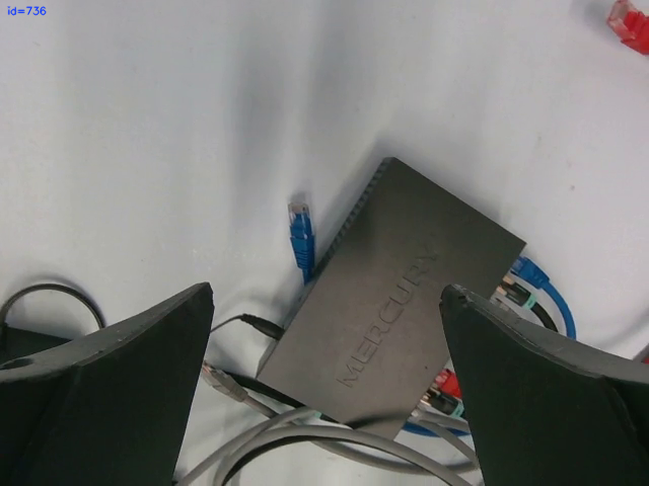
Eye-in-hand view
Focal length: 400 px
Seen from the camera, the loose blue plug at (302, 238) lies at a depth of 246 millimetres.
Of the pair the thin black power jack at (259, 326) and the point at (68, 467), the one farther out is the thin black power jack at (259, 326).
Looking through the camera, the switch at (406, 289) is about 239 millimetres away.
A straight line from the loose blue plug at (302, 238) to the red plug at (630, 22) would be 215 millimetres long.
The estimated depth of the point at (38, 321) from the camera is 257 millimetres.
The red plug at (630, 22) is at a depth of 212 millimetres.
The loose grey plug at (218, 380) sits 262 millimetres from the camera.
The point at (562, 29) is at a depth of 233 millimetres.
